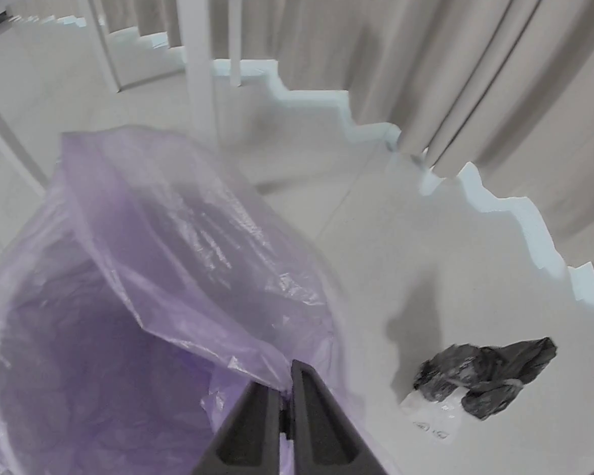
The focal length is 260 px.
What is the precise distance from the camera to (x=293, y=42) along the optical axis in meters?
0.485

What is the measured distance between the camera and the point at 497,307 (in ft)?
1.381

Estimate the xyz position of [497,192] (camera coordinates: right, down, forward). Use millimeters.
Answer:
(452, -97, 506)

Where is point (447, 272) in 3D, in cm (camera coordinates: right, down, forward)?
(27.4, 6.5, 44.1)

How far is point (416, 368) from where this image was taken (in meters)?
0.355

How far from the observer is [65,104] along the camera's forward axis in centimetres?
51.7

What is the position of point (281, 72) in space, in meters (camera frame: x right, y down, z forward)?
(-0.035, -0.411, 0.586)

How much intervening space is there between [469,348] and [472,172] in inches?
17.98

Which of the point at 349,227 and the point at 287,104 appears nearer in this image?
the point at 349,227

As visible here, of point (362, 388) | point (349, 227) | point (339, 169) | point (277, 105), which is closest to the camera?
point (362, 388)

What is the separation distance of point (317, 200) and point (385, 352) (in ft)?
0.910

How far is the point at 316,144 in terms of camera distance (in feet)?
1.773

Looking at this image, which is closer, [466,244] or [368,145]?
[466,244]

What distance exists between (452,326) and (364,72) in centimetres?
51.3

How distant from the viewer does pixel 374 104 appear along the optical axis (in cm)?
51.1

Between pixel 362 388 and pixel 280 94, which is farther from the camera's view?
pixel 280 94

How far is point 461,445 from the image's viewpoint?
0.302 meters

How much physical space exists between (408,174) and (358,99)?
19.6 centimetres

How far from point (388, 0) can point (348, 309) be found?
1.739ft

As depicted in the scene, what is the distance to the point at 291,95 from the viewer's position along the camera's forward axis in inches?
24.24

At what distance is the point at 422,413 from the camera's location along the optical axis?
0.950 feet

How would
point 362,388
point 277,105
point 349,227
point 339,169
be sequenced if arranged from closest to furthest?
point 362,388 → point 349,227 → point 339,169 → point 277,105

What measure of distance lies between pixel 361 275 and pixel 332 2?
52.8 cm
